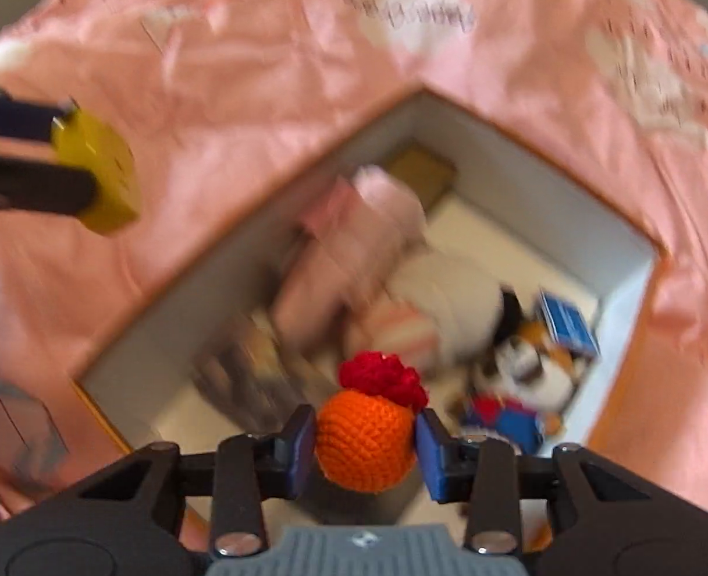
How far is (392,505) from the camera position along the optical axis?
235mm

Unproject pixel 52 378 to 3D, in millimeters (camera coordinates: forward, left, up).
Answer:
(247, 212, -59)

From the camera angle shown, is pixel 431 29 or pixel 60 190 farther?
pixel 431 29

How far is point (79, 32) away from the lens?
13.32 inches

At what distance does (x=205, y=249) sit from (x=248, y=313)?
92 mm

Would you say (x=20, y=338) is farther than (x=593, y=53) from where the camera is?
No

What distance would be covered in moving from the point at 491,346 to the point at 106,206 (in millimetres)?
239

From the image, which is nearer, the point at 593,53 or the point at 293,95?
the point at 293,95

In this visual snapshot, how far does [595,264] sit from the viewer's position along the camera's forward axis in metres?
0.30

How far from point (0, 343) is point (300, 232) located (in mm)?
235

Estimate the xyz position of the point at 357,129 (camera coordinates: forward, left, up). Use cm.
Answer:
(26.7, -0.2, 10.1)

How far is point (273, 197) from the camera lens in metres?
0.24

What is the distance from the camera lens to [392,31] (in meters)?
0.45

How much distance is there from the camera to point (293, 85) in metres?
0.40

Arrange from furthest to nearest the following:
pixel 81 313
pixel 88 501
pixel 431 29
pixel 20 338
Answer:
1. pixel 431 29
2. pixel 81 313
3. pixel 20 338
4. pixel 88 501

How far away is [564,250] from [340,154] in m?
0.19

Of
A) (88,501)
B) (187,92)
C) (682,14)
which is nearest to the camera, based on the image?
(88,501)

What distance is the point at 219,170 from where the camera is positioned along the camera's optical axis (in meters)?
0.34

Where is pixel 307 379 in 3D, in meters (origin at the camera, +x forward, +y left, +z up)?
(0.281, 0.031, -0.059)

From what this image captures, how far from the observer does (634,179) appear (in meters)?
0.38

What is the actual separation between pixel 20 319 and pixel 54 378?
2.11 inches

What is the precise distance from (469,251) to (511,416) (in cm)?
13.7

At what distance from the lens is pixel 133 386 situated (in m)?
0.22
